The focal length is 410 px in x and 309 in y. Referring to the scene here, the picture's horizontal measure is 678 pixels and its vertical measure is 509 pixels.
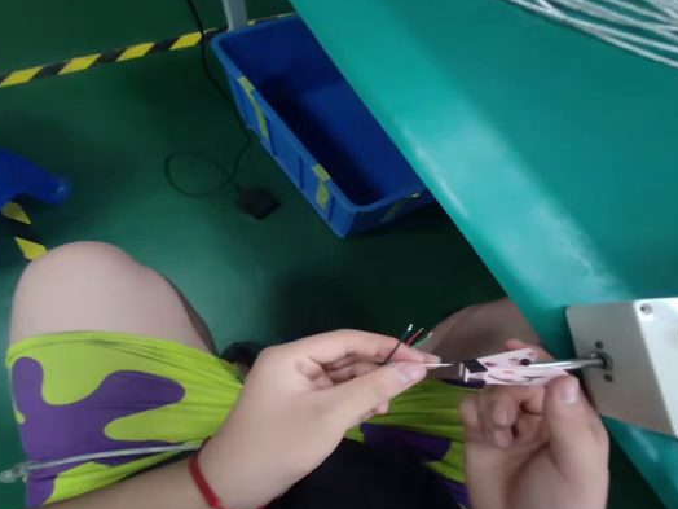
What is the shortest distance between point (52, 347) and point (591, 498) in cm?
44.6

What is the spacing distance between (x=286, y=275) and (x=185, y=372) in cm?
62.0

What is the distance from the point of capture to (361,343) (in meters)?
0.237

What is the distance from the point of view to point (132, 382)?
39.5 centimetres

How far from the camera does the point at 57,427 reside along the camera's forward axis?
1.239 ft

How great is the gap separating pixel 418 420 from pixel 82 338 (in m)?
0.357

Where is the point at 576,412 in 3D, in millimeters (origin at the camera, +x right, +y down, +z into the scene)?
(125, 110, 210)

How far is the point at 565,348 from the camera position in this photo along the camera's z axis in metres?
0.266

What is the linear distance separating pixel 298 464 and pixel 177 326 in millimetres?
318

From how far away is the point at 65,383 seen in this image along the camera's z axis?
0.384m

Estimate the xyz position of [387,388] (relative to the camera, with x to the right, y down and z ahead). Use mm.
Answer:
(27, 97, 222)

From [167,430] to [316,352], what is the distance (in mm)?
247

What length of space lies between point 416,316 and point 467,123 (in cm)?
79.3

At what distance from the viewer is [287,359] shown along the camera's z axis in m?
0.231

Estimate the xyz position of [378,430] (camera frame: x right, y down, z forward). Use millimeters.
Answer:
(42, 243, 422)

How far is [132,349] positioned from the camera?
0.408m

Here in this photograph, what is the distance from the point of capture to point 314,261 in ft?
3.369

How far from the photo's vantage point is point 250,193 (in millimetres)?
1027
